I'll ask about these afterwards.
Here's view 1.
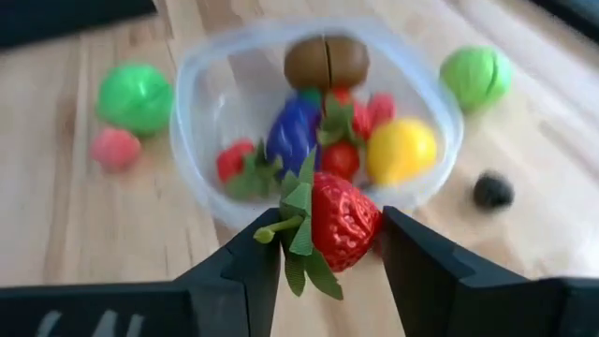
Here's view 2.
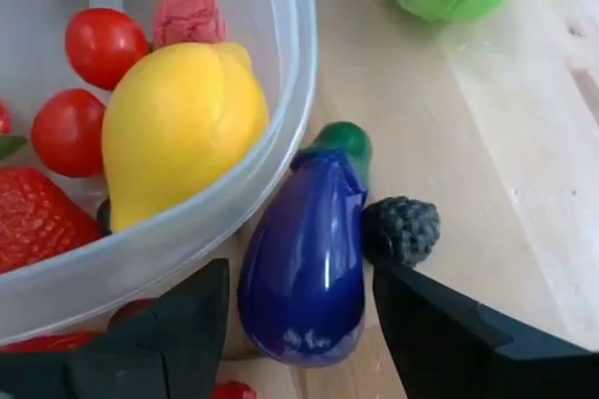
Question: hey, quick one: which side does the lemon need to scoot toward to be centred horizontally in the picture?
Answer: right

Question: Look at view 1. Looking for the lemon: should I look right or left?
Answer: right

